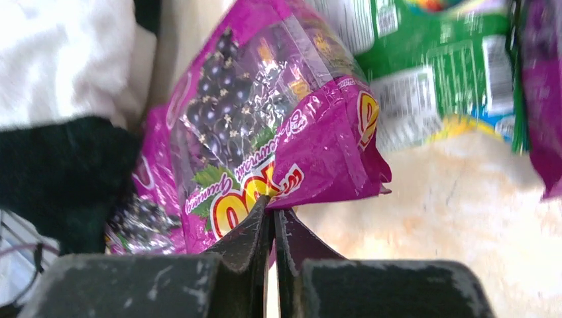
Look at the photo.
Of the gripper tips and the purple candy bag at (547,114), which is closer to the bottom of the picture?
The gripper tips.
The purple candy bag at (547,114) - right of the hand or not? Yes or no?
Yes.
